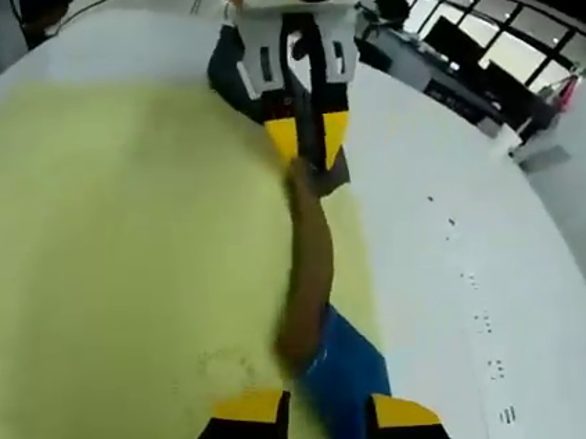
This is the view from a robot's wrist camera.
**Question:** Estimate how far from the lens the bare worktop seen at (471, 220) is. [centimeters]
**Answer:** It's 30.5 centimeters away.

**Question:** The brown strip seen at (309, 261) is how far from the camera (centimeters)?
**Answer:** 16.3 centimeters from the camera.

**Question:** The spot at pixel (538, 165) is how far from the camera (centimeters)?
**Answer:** 143.5 centimeters.

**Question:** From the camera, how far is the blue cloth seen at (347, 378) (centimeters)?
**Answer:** Approximately 12.1 centimeters.

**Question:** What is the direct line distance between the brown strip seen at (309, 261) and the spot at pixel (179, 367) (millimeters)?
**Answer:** approx 90 millimeters

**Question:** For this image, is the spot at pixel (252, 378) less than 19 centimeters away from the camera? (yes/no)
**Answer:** Yes

